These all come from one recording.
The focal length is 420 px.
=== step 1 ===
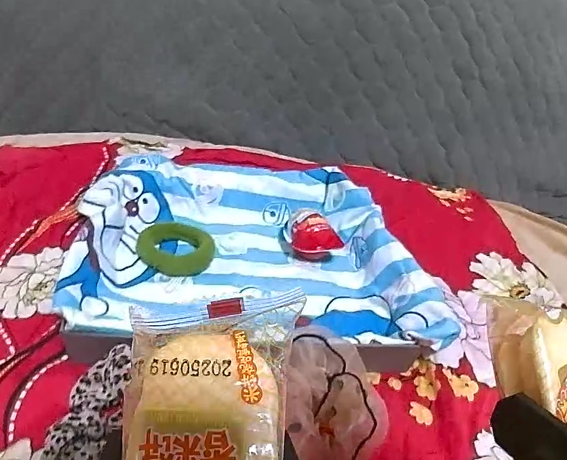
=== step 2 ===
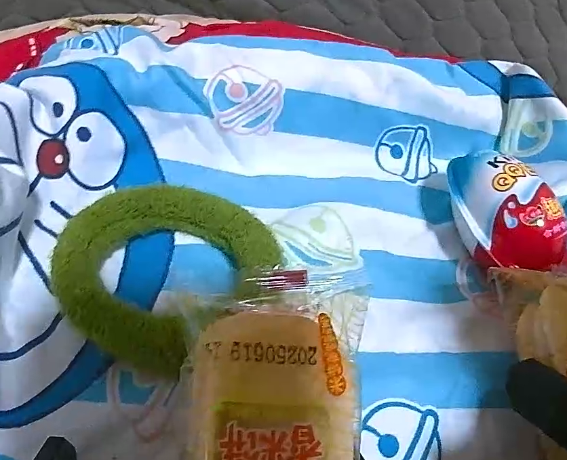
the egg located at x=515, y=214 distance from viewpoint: 5.8 inches
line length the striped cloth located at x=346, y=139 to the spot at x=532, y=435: 6.0 inches
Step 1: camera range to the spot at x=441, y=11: 26.3 inches
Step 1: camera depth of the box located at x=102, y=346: 11.1 inches
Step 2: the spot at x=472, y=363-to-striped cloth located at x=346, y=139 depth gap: 2.4 inches
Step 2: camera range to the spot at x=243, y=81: 7.3 inches
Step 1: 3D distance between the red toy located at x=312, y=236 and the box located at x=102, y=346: 9.3 inches
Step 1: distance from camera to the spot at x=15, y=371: 10.0 inches
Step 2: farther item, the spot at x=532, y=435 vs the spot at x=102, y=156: the spot at x=102, y=156
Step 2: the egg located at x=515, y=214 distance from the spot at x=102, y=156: 6.7 inches
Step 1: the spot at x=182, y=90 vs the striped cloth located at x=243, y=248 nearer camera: the striped cloth located at x=243, y=248
